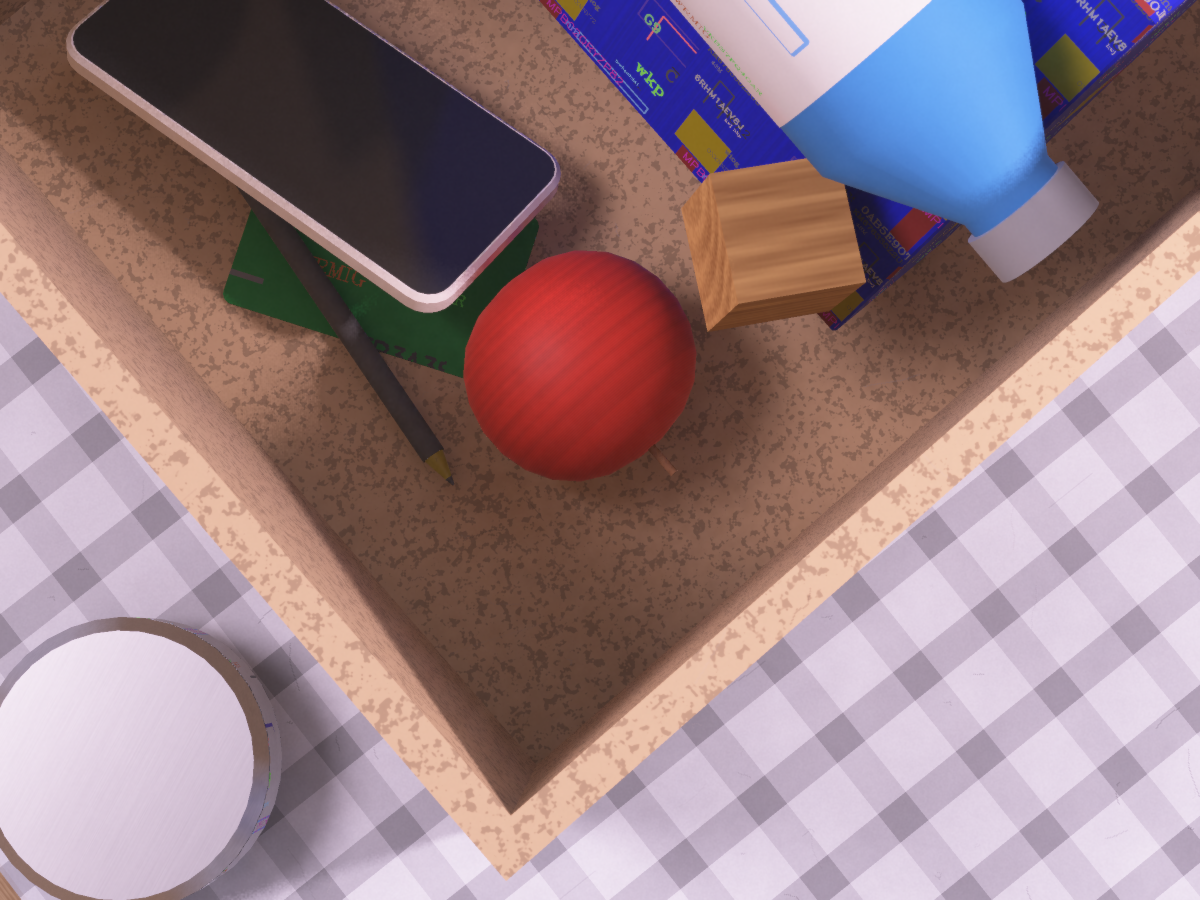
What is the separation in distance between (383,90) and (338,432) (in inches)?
4.10

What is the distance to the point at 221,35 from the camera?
69.4cm

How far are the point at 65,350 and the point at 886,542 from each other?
0.584ft

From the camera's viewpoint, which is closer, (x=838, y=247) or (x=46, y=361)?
(x=838, y=247)

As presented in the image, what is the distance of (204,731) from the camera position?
26.29 inches

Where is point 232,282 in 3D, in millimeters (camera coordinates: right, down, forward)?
(-113, -51, 711)

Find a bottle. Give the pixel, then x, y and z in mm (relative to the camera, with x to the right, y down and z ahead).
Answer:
[911, 109], at (72, -78, 532)

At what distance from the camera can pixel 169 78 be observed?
0.683 metres

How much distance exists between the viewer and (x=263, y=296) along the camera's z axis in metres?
0.710

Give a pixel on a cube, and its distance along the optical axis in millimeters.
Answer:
(771, 244), 615 millimeters

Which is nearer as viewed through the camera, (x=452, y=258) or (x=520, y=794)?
(x=520, y=794)

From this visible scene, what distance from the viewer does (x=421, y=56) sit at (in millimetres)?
718

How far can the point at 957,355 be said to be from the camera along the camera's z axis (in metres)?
0.710

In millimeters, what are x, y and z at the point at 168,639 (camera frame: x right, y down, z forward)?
(-125, 55, 670)

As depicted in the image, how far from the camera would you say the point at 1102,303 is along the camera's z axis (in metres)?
0.492

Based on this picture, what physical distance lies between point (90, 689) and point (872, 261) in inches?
10.06

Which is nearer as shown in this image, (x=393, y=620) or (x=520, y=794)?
(x=520, y=794)

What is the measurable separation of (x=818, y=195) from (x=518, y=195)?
0.341 feet

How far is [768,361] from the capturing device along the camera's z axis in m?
0.710
